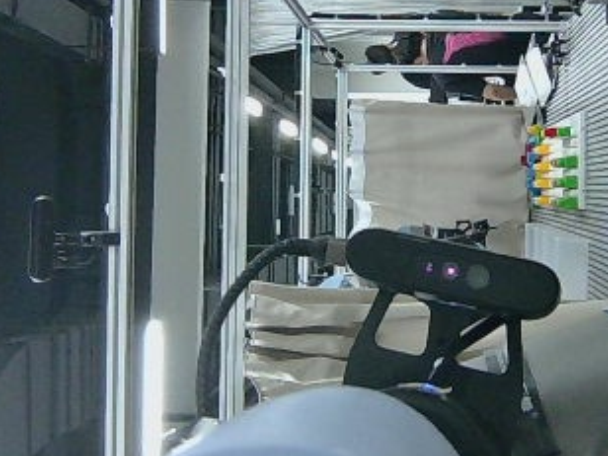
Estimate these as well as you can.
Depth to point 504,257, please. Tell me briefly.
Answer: About 367 mm.
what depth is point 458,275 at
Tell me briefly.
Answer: I'd estimate 367 mm.
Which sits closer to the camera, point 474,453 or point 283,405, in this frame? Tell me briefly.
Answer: Point 283,405 is closer to the camera.
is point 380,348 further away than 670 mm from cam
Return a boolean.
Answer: false
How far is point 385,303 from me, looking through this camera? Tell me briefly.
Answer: Around 390 mm.
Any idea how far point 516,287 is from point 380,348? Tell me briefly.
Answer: Roughly 65 mm.
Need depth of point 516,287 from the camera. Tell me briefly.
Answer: The camera is 362 mm from point 516,287.
